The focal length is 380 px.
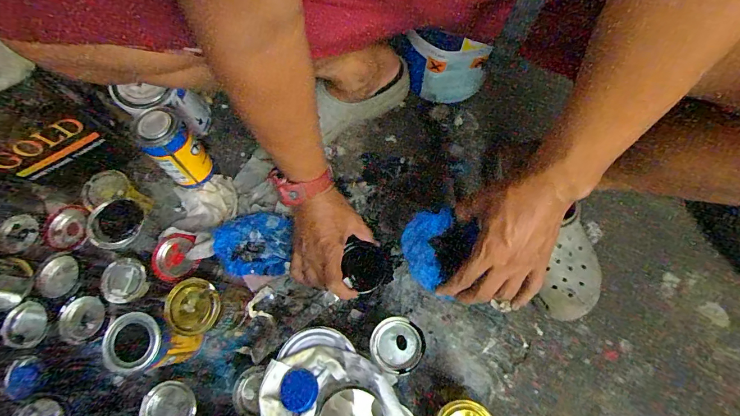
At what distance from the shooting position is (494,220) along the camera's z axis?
0.396 m

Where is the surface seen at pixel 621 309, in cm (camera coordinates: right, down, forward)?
(41.2, 16.7, 61.6)

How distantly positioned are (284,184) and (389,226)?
23.6 cm

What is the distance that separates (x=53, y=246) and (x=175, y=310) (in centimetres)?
27.2

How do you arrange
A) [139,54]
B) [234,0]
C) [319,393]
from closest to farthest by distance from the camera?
[234,0]
[139,54]
[319,393]

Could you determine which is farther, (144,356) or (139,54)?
(144,356)

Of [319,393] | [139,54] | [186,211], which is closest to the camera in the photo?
[139,54]

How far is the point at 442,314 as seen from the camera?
0.614 m

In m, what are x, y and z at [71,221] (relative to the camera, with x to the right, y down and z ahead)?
(-0.477, 0.021, 0.601)

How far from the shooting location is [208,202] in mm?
647

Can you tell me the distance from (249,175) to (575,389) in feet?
2.083

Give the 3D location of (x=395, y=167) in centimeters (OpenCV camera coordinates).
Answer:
(4.6, -7.3, 68.4)

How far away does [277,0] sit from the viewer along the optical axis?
0.283 metres

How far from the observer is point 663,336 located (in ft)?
1.980

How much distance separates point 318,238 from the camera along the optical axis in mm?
490

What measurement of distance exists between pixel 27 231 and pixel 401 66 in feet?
2.172

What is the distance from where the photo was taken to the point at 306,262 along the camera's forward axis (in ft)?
1.692

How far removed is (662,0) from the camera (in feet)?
0.825

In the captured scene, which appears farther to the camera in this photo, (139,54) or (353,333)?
(353,333)

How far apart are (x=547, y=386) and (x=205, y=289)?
0.529 meters

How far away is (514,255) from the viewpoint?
15.77 inches

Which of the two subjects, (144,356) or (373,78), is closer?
(144,356)

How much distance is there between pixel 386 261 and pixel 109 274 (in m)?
0.423
